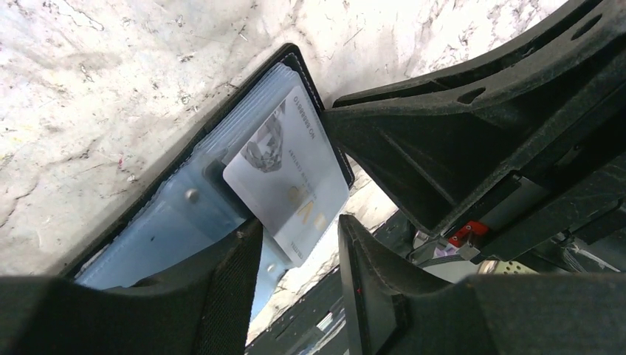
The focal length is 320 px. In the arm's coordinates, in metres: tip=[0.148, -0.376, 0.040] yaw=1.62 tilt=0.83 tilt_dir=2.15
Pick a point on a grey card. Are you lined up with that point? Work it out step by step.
Grey card: pixel (283, 175)
Where the gripper would land if it went straight down: (284, 211)
Error right in the picture ≈ 0.002 m
Error up in the picture ≈ 0.019 m
Picture right, in the arm's axes = (cos(yaw), sin(yaw)) = (cos(1.62), sin(1.62)) = (-0.049, 0.999)
Picture up, in the arm's axes = (-sin(yaw), cos(yaw)) = (-0.999, -0.049)
Move = error right × picture right + error up × picture up = 0.002 × (-0.049, 0.999) + 0.019 × (-0.999, -0.049) = (-0.019, 0.001) m
New position = tip + move = (0.148, -0.376) + (-0.019, 0.001) = (0.129, -0.375) m
Distance to move = √((-0.019)² + 0.001²) = 0.019 m
Lined up (within 0.02 m)? 0.019 < 0.02, so yes
